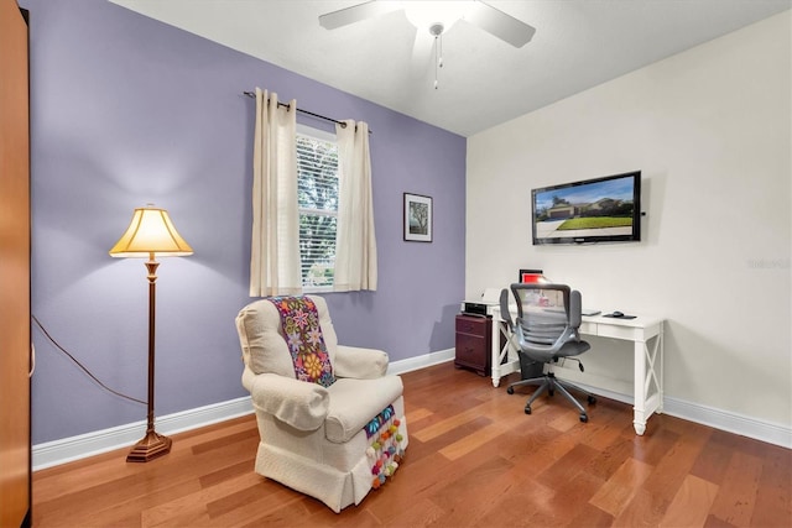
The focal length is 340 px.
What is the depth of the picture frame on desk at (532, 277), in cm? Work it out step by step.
Edges: (518, 276), (543, 276)
Real size ≈ 24.6 cm
Size in pixels = 543 - 518 = 25 px
Distance = focal length × real size / size in pixels = 340 × 24.6 / 25 = 334.6 cm
